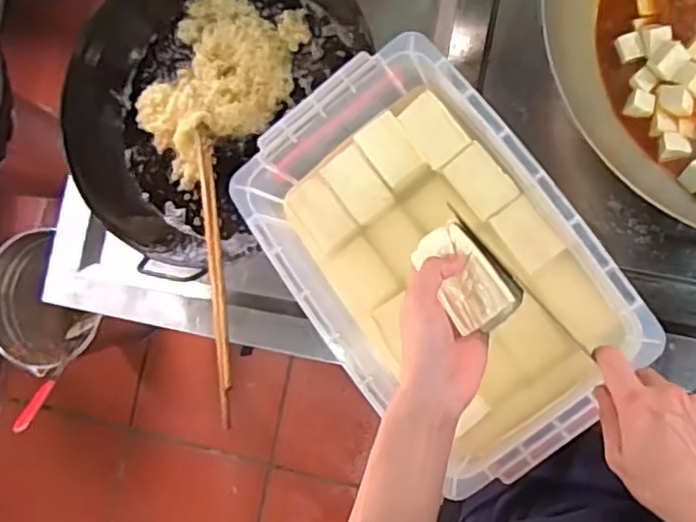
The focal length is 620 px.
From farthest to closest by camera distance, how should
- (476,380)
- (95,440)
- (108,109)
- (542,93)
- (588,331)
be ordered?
(95,440) → (108,109) → (542,93) → (588,331) → (476,380)

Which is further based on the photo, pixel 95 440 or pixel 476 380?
pixel 95 440

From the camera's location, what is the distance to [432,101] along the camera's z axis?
65.6 centimetres

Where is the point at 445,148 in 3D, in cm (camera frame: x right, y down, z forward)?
(10.5, -11.9, 65.1)

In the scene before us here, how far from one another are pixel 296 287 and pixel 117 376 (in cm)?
135.2

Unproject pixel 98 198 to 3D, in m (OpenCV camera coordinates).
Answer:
(-0.360, -0.092, 1.020)

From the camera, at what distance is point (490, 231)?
2.071 feet

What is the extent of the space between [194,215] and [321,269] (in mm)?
421

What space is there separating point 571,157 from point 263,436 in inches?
48.98

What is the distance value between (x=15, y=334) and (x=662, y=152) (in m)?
1.531

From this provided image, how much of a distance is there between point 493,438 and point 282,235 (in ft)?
0.971

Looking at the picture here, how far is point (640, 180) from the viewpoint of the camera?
0.616 m

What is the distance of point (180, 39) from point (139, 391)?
1.085m

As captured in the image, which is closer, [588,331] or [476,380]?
[476,380]

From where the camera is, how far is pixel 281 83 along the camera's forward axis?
1000 mm

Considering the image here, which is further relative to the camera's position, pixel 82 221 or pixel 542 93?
pixel 82 221

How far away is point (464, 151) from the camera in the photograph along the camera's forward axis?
0.644 meters

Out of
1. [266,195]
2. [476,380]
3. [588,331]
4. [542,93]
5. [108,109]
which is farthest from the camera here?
[108,109]

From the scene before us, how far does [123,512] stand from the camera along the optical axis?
6.166ft

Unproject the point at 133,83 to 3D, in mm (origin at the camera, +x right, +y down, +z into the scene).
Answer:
(-340, -291, 1119)

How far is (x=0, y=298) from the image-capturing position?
5.461 ft

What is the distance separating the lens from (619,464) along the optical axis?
402mm

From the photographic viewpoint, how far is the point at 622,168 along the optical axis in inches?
24.53
